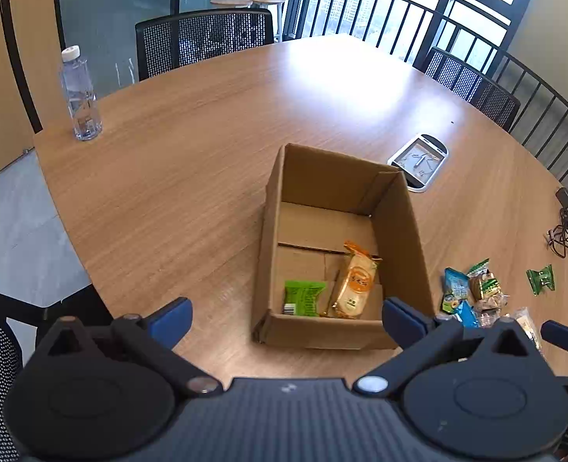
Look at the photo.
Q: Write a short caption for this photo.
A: Snacks in and beside a cardboard box
Q: Please tell me the depth of the box at <402, 243> as seen from the camera. A rough figure will do.
A: 31 cm from the camera.
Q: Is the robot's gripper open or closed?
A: It looks open
Q: the depth at the spot at <216, 259>? A rough figure will do.
A: That's 34 cm.
Q: Tell me the distance from the viewpoint to the spot at <166, 420>. A rough figure will do.
A: About 5 cm from the camera.
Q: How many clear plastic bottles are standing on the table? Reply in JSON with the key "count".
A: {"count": 1}
Q: Taking the spot at <337, 357> as the closer one, how much farther is the spot at <97, 199>? A rough figure will do.
A: 7 cm.
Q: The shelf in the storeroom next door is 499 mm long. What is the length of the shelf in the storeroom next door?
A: 499 mm
